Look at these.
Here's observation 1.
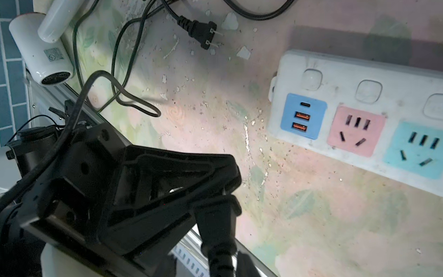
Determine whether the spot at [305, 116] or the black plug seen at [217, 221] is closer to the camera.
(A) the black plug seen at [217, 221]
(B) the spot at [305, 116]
A
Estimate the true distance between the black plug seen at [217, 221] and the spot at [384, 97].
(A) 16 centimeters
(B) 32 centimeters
A
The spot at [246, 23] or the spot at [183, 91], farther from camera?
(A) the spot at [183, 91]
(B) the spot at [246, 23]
A
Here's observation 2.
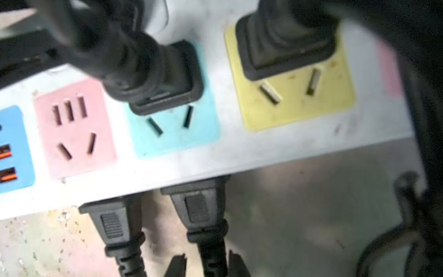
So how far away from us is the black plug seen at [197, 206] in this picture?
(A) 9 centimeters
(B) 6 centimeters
A
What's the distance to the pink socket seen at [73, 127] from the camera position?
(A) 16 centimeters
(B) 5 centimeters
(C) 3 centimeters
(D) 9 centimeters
D
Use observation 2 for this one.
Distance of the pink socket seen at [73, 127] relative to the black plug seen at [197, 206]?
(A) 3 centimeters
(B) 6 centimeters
B
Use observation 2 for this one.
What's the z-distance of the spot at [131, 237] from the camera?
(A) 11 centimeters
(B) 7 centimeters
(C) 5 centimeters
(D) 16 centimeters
A
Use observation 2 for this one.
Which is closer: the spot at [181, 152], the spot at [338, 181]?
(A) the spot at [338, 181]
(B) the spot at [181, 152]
B
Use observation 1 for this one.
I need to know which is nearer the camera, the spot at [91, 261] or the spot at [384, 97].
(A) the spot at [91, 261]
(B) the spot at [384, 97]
A
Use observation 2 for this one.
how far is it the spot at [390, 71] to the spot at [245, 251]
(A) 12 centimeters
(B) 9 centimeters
B
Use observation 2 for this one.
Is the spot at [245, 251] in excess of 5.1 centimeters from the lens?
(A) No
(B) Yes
B
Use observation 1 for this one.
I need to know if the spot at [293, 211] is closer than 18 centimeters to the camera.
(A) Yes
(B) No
B
